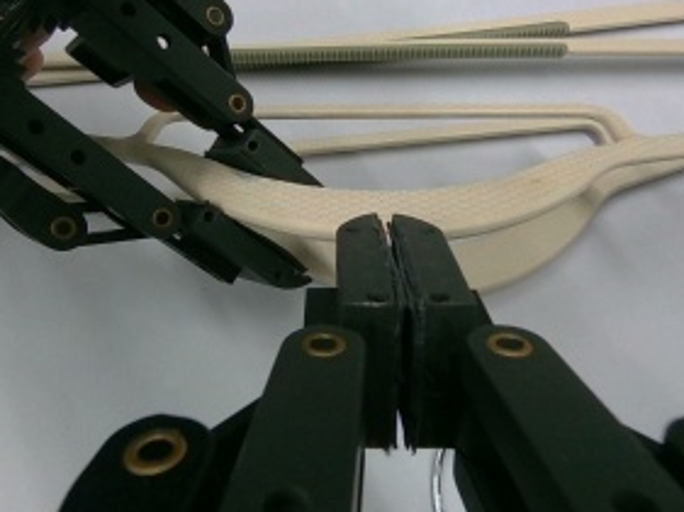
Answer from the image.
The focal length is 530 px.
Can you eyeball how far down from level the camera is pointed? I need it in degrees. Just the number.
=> 65
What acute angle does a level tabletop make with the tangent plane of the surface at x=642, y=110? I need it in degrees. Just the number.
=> 0
